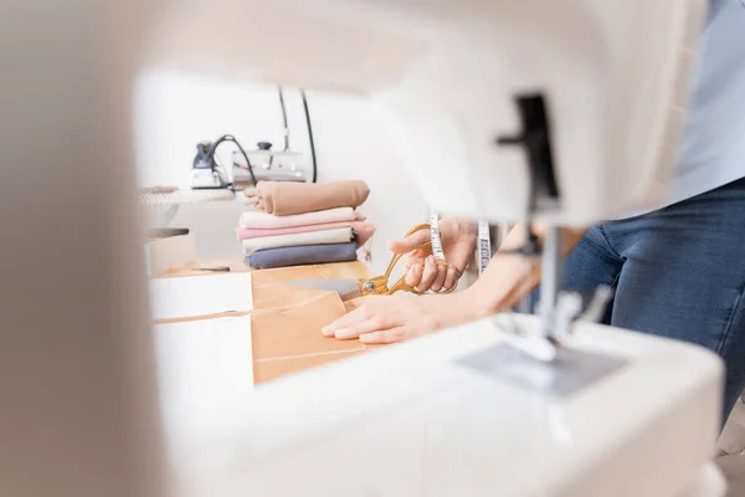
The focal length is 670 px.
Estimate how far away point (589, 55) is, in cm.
43.8
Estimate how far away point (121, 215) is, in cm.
36.9
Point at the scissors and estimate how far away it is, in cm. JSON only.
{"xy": [373, 282], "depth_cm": 90.0}
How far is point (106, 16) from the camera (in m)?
0.364
